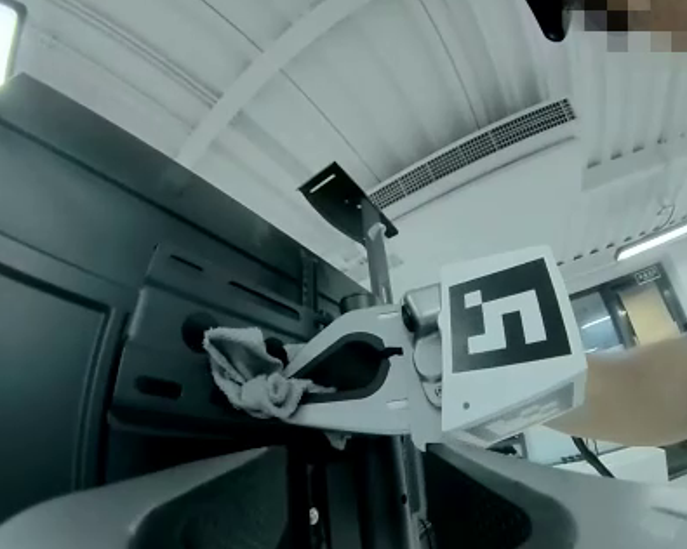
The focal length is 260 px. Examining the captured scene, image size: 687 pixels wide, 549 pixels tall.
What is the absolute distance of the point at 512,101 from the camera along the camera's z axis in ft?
4.351

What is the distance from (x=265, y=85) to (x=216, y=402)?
160.8 centimetres

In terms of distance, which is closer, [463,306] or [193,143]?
[463,306]

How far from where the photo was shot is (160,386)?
13.8 cm

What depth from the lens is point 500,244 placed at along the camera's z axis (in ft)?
8.366

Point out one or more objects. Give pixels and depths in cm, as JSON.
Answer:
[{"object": "cloth", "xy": [244, 369], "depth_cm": 16.8}]

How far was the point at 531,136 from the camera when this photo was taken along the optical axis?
120.4 cm

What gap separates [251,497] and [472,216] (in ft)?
6.526

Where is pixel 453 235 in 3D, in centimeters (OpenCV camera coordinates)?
(82.3, -31.4, 191.7)

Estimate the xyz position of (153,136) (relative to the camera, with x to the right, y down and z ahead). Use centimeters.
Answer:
(-112.2, -86.4, 134.8)

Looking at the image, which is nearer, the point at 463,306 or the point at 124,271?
the point at 463,306

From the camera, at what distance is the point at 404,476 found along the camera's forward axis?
0.664ft

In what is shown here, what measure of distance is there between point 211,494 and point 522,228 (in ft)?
9.740

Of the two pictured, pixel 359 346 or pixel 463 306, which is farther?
pixel 359 346

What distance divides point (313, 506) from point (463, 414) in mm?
248

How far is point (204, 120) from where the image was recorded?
127.7 cm

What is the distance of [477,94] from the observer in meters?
1.324

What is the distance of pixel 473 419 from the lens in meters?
0.090
